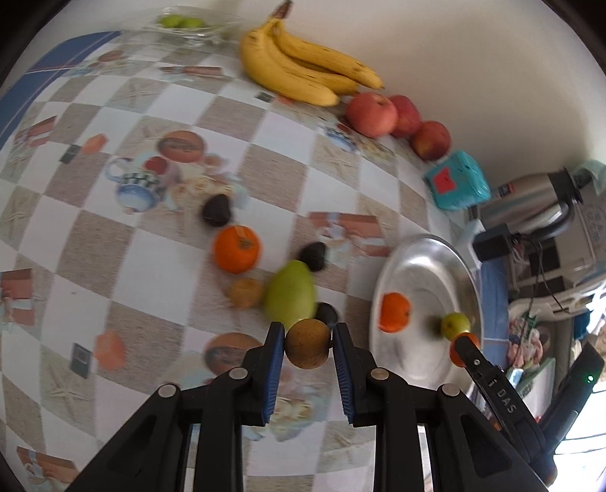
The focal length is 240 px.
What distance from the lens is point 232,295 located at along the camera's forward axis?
0.532 ft

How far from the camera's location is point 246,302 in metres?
0.162

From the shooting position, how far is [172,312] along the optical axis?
0.154 metres

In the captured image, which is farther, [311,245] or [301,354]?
[311,245]

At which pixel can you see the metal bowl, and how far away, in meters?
(419, 260), 0.271 meters

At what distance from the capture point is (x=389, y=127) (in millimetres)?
290

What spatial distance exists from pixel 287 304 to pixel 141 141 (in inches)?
8.38

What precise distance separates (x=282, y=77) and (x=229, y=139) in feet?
0.407

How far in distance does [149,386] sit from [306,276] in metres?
0.149

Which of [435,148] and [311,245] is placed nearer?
[311,245]

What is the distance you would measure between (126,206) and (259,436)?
0.223m

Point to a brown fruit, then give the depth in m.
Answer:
[308, 344], 0.104 m

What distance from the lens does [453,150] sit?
0.435 metres

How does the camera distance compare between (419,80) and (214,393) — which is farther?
(419,80)

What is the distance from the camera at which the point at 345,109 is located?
1.003 ft

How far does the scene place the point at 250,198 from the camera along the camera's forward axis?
211mm

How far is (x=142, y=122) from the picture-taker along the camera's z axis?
0.185 metres

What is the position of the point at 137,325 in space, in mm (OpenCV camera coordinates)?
(-124, 56, 139)

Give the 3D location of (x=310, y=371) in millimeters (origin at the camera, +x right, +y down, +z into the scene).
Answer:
(6, 106, 182)
